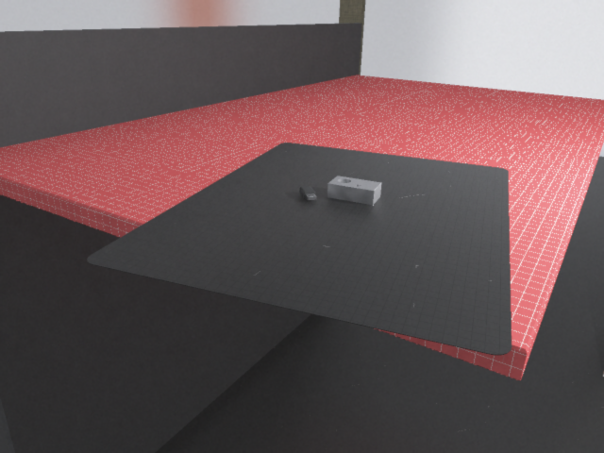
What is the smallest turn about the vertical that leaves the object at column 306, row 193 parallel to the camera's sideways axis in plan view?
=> 75°.
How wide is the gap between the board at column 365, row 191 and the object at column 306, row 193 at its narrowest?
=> 1.7 centimetres.
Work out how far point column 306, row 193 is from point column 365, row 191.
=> 7.7 centimetres.
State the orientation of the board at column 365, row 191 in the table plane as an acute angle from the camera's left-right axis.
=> 23°.
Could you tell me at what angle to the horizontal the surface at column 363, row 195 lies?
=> 90°.
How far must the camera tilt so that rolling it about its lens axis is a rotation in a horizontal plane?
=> 67°.
